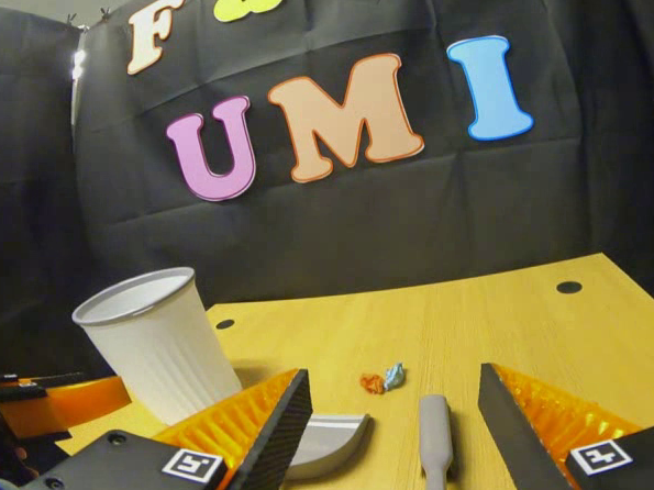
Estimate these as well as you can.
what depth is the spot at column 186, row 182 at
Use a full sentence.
In camera coordinates, the spot at column 186, row 182 has a depth of 88.2 centimetres.

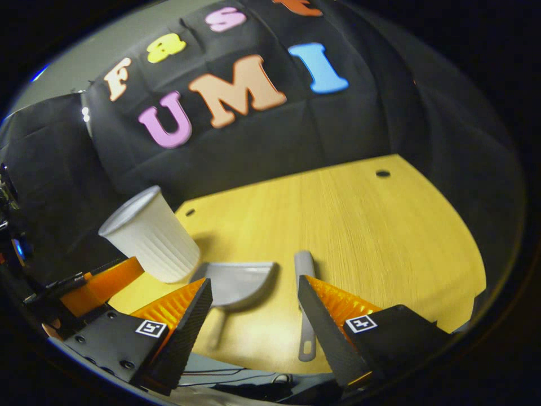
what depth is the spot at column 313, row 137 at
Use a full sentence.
In camera coordinates, the spot at column 313, row 137 has a depth of 56.2 centimetres.

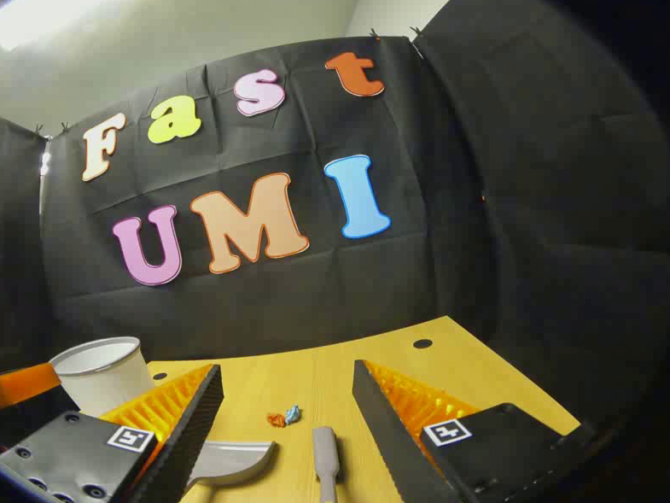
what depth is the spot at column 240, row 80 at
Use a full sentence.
In camera coordinates, the spot at column 240, row 80 has a depth of 76.6 centimetres.

